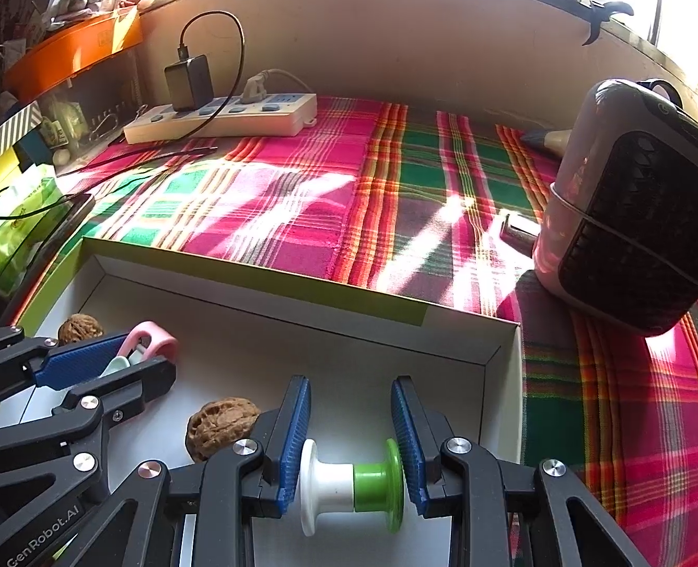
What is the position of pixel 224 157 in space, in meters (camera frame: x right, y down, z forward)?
(-0.114, -0.117, 0.265)

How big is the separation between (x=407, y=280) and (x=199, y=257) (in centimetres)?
10.6

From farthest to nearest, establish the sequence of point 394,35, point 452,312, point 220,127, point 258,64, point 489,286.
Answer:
point 258,64, point 394,35, point 220,127, point 489,286, point 452,312

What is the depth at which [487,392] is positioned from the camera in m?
0.122

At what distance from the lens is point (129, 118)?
407mm

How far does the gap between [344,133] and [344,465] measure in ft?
0.959

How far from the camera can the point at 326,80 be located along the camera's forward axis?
1.280ft

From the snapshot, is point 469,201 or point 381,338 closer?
point 381,338

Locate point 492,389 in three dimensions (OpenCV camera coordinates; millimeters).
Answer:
(60, 43, 118)

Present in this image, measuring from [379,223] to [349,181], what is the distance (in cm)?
5.5

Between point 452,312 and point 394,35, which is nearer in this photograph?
point 452,312

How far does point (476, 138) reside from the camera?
31.0 centimetres

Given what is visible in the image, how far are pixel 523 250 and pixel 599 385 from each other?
0.100 m

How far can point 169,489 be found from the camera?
0.194 ft

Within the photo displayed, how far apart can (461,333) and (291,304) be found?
0.239ft

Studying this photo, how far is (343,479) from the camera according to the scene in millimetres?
84

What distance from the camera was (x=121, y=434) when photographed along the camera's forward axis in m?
0.110

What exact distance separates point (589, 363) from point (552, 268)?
5.7cm

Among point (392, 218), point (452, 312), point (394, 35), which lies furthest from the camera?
point (394, 35)

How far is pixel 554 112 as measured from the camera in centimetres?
33.0

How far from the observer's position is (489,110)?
36.2cm

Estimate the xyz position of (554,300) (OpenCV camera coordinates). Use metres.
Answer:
(0.122, 0.008, 0.163)

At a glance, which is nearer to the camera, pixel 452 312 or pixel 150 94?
pixel 452 312
